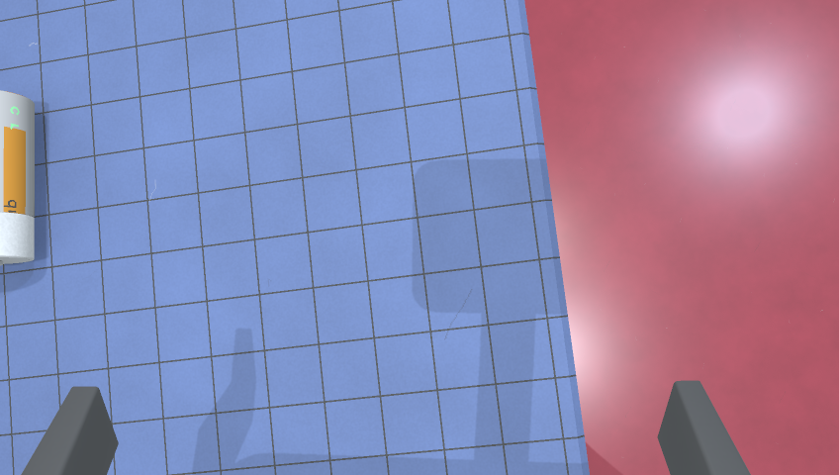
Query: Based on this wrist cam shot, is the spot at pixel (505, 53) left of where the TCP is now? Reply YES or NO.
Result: NO
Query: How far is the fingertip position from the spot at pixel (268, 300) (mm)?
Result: approximately 96 millimeters
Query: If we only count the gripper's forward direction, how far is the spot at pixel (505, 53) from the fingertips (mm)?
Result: approximately 118 millimeters
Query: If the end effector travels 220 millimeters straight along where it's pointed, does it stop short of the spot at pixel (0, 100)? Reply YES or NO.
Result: NO
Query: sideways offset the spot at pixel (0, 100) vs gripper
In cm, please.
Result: 11.7 centimeters to the left
